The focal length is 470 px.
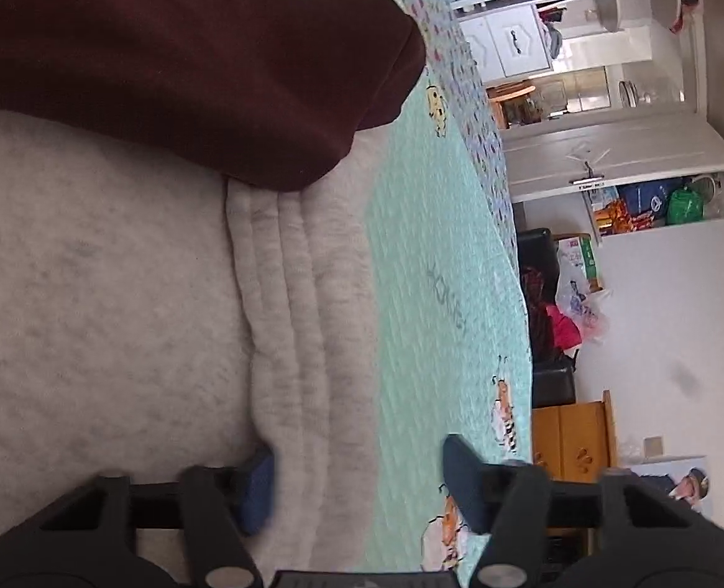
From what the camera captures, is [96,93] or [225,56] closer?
[96,93]

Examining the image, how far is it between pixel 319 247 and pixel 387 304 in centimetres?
12.5

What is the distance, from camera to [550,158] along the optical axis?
2.698m

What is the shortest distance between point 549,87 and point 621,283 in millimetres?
3490

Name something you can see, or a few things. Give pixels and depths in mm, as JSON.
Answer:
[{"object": "dark maroon garment", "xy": [124, 33], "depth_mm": 103}, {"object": "wooden cabinet", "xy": [572, 431], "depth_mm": 1352}, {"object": "grey garment", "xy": [62, 313], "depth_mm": 96}, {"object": "mint bedspread", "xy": [435, 313], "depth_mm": 398}]

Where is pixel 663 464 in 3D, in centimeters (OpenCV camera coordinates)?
(128.4, 69.5, 155.2)

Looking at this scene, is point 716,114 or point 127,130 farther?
point 716,114

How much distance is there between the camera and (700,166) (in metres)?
2.093

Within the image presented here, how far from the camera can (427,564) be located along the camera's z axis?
286mm

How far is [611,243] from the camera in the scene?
2341 mm

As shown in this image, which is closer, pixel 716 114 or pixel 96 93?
pixel 96 93

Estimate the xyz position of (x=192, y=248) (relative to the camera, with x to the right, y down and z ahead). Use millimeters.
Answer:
(-55, -15, 143)

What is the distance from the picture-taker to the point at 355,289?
0.190 m

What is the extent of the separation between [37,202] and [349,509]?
0.153 metres

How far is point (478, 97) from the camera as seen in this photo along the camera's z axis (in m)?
1.181

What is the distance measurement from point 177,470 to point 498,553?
94 millimetres

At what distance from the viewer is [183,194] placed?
0.466 feet

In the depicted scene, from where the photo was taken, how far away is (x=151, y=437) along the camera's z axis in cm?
11.3
